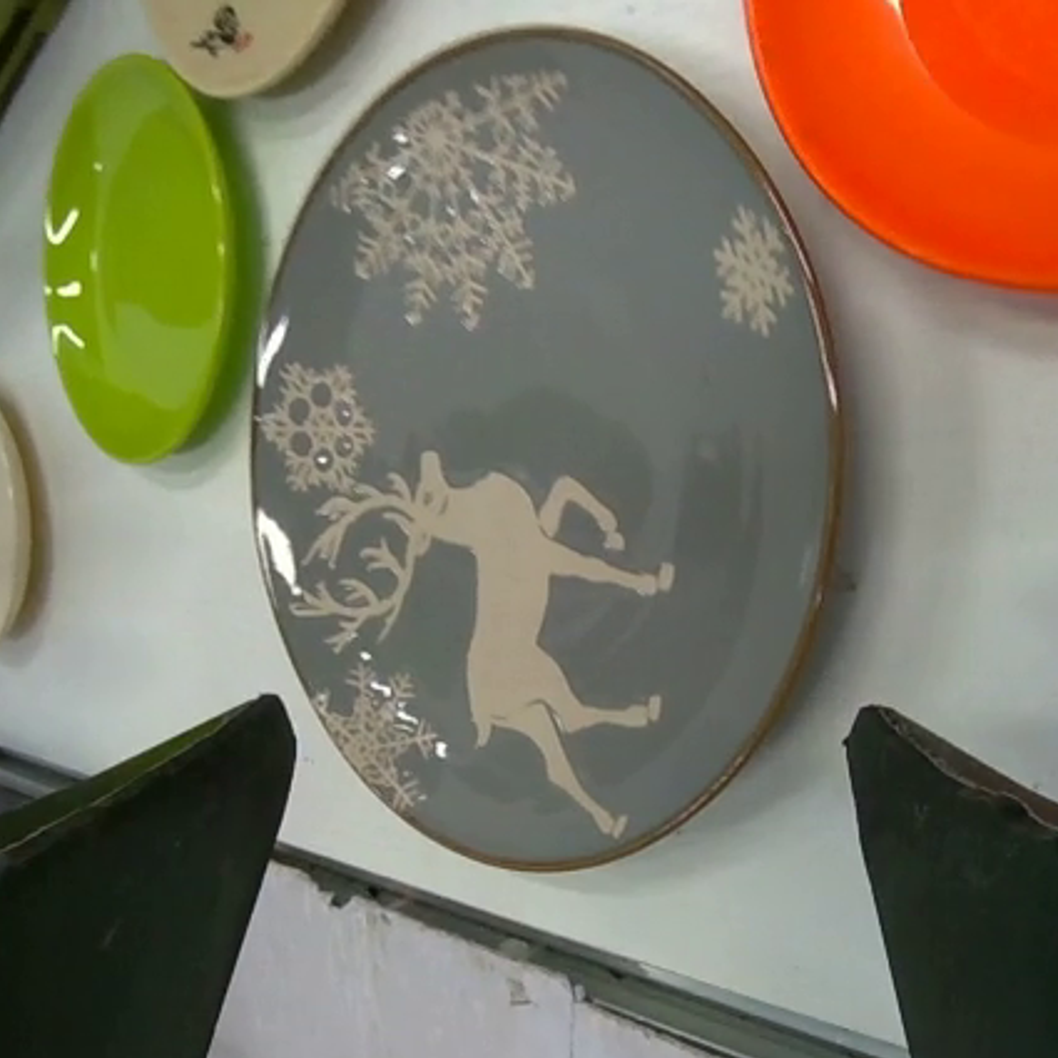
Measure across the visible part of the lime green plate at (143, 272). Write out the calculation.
Physical size ≈ 14.8 cm
Opposite edges: (140, 56), (140, 461)
Apparent size = 461 - 56 = 405 px
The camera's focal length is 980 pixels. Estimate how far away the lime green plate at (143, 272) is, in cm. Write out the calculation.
Depth = focal length * physical size / apparent size = 980 * 14.8 / 405 = 35.8 cm
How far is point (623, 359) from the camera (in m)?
0.25
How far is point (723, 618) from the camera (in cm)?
23.6
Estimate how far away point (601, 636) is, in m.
0.26
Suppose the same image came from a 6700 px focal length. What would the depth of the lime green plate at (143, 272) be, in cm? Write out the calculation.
Depth = focal length * physical size / apparent size = 6700 * 14.8 / 405 = 244.8 cm
